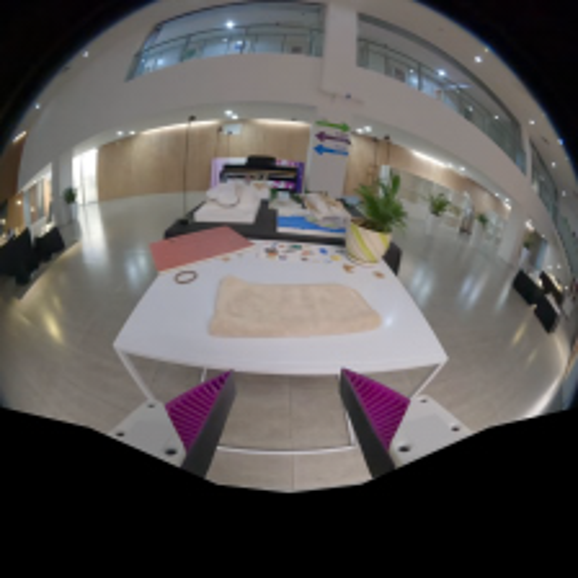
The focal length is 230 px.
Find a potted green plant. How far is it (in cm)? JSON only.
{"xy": [375, 220], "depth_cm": 72.8}
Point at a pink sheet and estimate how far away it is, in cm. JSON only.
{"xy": [197, 251], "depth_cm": 75.7}
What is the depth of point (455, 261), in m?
3.388
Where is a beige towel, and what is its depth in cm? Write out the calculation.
Location: (287, 308)
Edge pixels: (215, 307), (370, 307)
Size in the image = 370 - 215 = 155 px
Real size ≈ 39.1 cm
Depth = focal length × real size / size in the image = 230 × 39.1 / 155 = 58.0 cm
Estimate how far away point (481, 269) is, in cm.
338.5
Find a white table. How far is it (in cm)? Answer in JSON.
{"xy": [181, 339], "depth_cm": 43.6}
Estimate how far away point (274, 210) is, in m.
1.400
